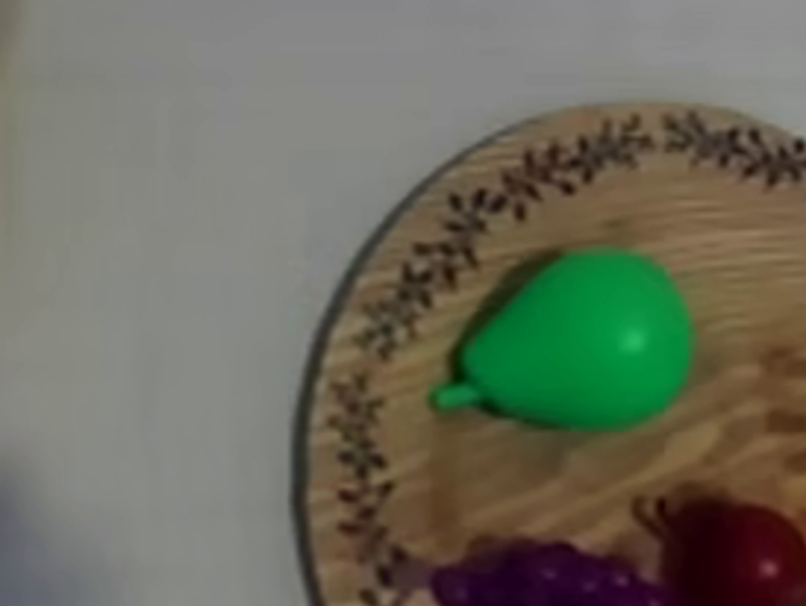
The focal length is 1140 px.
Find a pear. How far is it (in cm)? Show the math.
Position in the image: (580, 339)
Opposite edges: (466, 339), (692, 339)
Apparent size = 692 - 466 = 226 px
Actual size ~ 8.7 cm
Depth = focal length * actual size / apparent size = 1140 * 8.7 / 226 = 43.9 cm
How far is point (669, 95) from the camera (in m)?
0.510
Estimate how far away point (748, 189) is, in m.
0.507
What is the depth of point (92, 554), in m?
0.406
